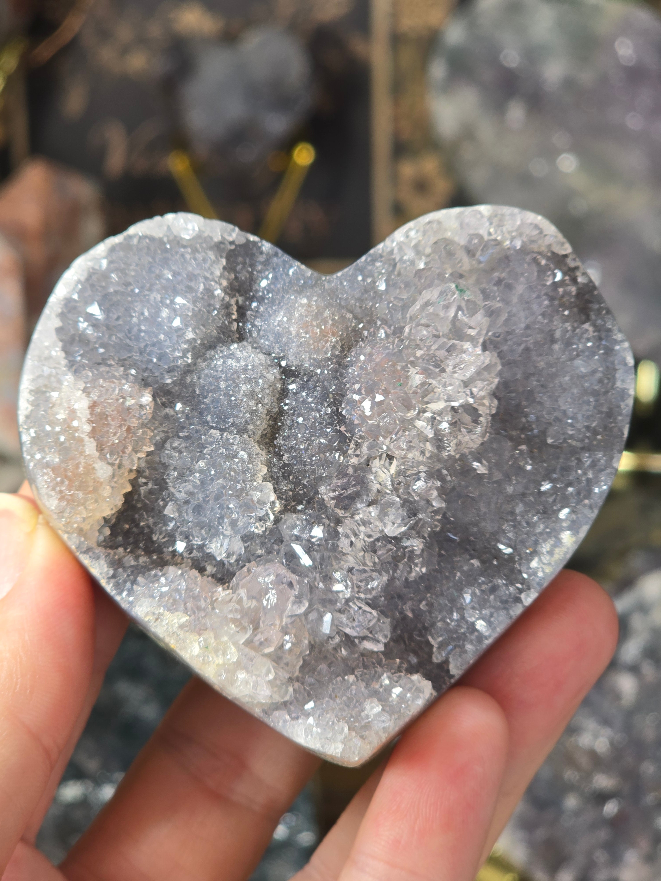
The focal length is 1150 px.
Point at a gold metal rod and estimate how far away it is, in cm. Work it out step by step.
Pixel: (287, 191)
Edges: (266, 241), (309, 144)
Span in the image = sqrt((309 - 266)^2 + (241 - 144)^2) = 106 px
Real span ≈ 2.3 cm
Distance = focal length * real span / span in the image = 1150 * 2.3 / 106 = 25.0 cm
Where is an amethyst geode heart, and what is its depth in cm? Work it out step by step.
Pixel: (328, 453)
Edges: (28, 466), (623, 435)
Span in the image = sqrt((623 - 28)^2 + (466 - 435)^2) = 596 px
Real span ≈ 7.4 cm
Distance = focal length * real span / span in the image = 1150 * 7.4 / 596 = 14.3 cm
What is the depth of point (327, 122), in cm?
25.1
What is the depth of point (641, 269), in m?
0.22
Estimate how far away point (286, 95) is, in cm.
23.8
